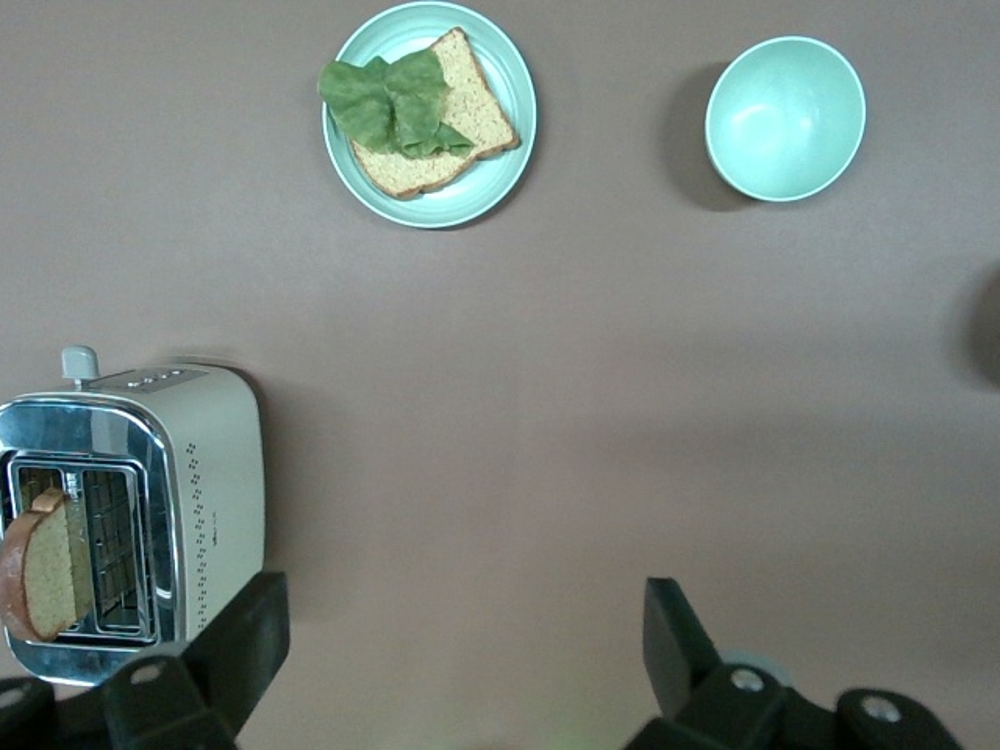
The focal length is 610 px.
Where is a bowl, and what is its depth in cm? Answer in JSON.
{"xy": [786, 105], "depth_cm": 55.3}
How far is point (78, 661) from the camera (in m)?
0.508
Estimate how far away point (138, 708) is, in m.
0.095
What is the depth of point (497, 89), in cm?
56.6
